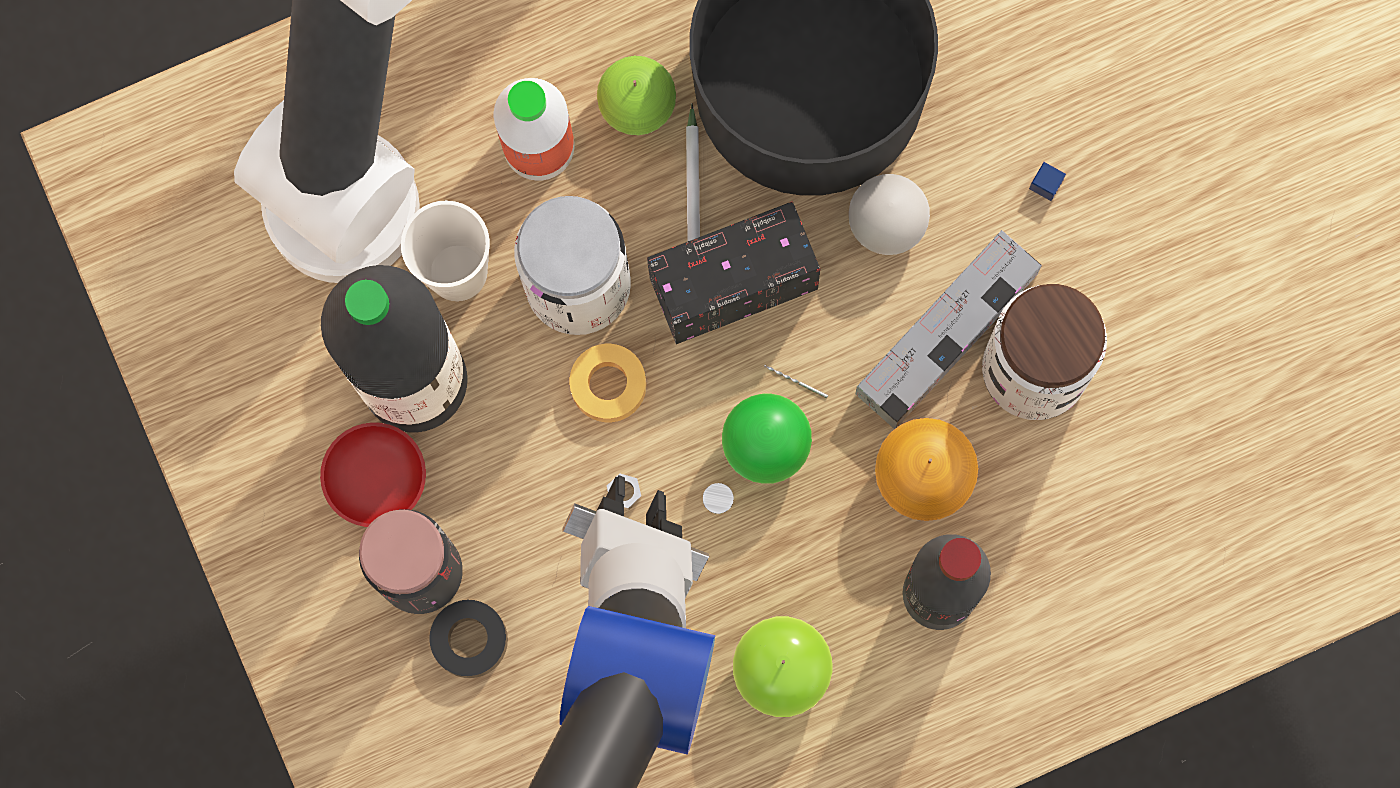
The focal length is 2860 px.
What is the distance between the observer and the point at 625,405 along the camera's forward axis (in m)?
2.34

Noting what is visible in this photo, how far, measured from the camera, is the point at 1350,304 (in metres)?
2.36

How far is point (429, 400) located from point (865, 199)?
1.284 feet

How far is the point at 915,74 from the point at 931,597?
48.0 centimetres

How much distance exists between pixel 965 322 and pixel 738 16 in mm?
330

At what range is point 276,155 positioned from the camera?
2.24m

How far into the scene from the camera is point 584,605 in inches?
91.63

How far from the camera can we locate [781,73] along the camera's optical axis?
2.40 metres

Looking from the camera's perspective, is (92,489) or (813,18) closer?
(813,18)

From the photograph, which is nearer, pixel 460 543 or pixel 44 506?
pixel 460 543

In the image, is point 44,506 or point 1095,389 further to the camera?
point 44,506

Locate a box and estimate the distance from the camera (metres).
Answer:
(734, 272), 2.295 metres

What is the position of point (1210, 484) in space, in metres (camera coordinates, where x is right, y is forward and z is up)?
(0.418, 2.338, -0.074)

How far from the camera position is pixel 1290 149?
94.02 inches

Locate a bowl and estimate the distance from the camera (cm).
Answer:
(372, 472), 234.6 cm

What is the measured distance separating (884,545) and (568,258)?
356 millimetres

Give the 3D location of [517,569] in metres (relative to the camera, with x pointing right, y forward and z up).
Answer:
(-0.149, 2.333, -0.143)

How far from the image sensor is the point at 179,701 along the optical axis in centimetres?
316.6

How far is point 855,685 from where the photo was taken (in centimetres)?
231.2
